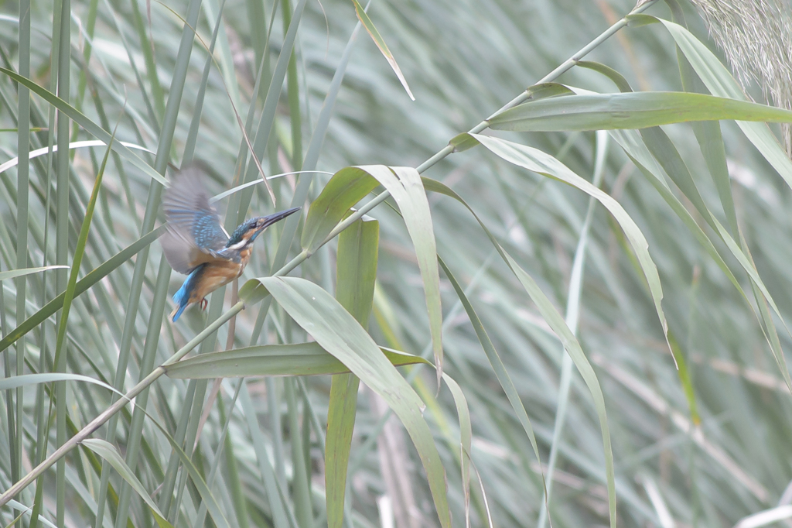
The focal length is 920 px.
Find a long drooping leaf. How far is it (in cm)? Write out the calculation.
Pixel: (270, 361)
Edge pixels: (165, 368), (425, 359)
Size in pixels = √((425 - 165)² + (368 - 359)²) = 260 px
Physical size ≈ 22.5 cm
Distance from the camera = focal length × physical size / size in pixels = 920 × 22.5 / 260 = 79.6 cm
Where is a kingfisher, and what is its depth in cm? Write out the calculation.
Pixel: (204, 240)
Edge pixels: (196, 167), (204, 308)
Size in pixels = √((204 - 196)² + (308 - 167)²) = 141 px
Physical size ≈ 14.9 cm
Distance from the camera = focal length × physical size / size in pixels = 920 × 14.9 / 141 = 97.2 cm
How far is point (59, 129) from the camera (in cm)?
86.8
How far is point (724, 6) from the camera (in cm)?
92.0
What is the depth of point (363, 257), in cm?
87.0
